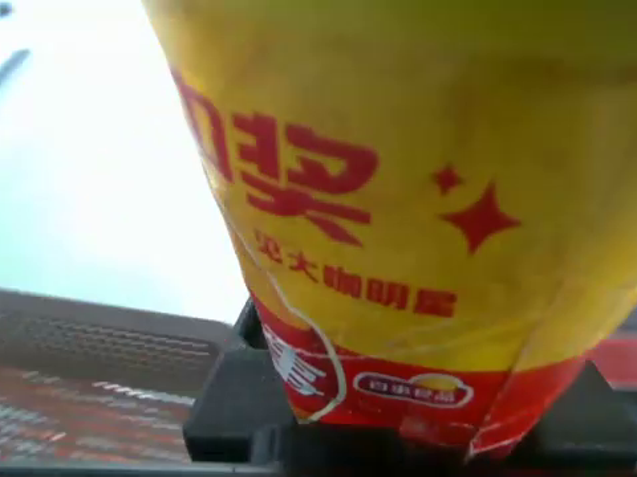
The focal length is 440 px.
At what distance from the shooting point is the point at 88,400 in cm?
43.1

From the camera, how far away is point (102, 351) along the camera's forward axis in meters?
0.42

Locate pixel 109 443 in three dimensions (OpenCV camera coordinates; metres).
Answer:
(-0.182, 0.180, 0.403)

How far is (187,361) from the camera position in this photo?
0.39 metres

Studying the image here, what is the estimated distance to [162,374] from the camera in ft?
1.35

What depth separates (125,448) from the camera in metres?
0.40

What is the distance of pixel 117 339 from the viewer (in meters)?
0.40

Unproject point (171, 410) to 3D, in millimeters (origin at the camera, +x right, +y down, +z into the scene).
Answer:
(-132, 157, 416)

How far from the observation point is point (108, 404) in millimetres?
426

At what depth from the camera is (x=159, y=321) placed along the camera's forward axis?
0.38 metres

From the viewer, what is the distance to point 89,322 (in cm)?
39.8

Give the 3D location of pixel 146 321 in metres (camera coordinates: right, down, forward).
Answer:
(-0.142, 0.070, 0.385)
